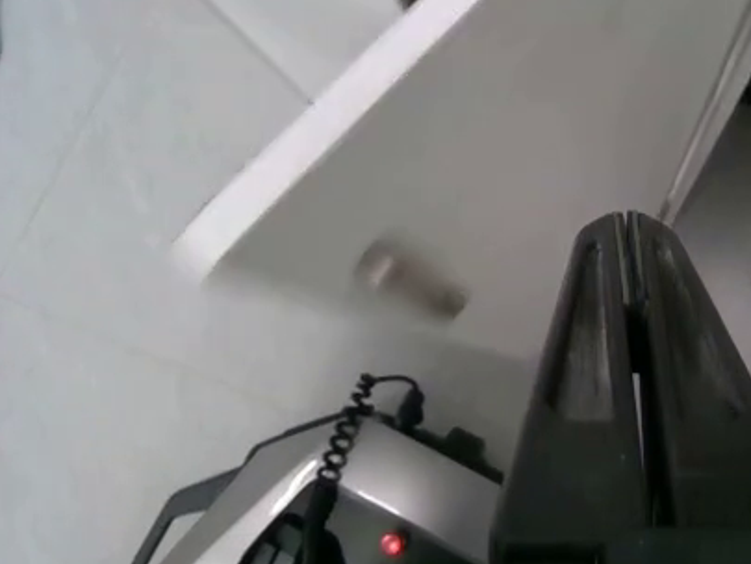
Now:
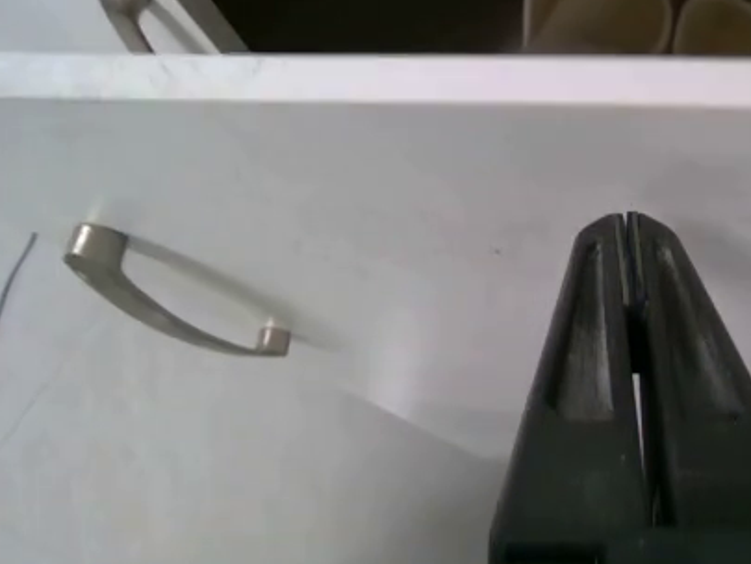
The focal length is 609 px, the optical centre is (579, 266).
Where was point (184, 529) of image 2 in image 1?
[203, 299]
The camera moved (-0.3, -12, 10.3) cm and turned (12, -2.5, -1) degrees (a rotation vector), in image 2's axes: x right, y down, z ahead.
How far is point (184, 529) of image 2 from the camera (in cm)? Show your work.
Same point in image 1: (203, 299)
Lens distortion: small
With the camera's turn undone = (203, 299) rotated by (-12, 2.5, 1) degrees = (226, 421)
Parallax in y = 421 - 529 = -108 px
Pixels from centre = 421 - 266 = 155 px
Depth = (focal length * move down - pixels from centre * move ahead) / parallax = (609 * (-12) - 155 * 10.3) / (-108) = (-7308 - 1596.5) / (-108) = -8904.5 / (-108) = 82.4 cm
